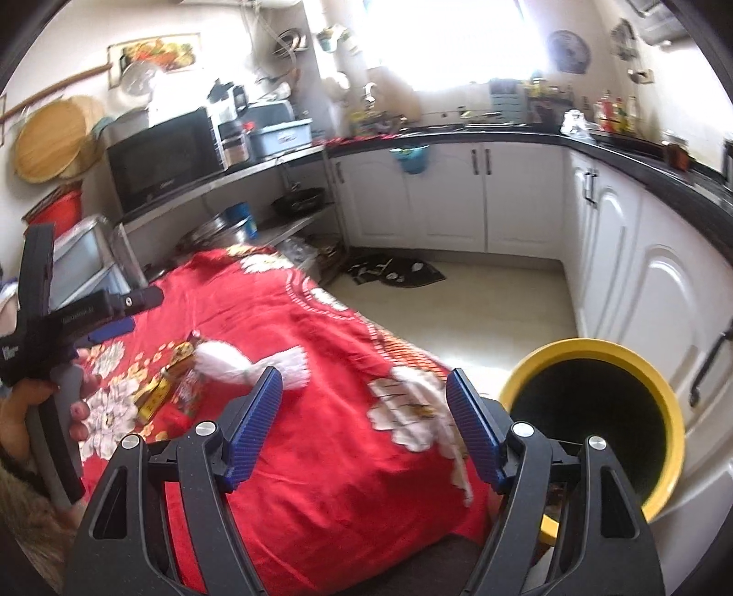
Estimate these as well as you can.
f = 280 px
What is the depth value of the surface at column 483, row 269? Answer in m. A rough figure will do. 1.43 m.
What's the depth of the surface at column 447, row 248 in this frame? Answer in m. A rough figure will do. 1.50 m.
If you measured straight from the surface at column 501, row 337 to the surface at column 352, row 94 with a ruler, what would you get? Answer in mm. 1843 mm.
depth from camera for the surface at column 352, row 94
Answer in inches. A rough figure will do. 64 in.
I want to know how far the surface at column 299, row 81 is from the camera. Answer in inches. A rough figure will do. 57 in.
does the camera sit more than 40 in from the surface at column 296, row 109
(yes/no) Yes.
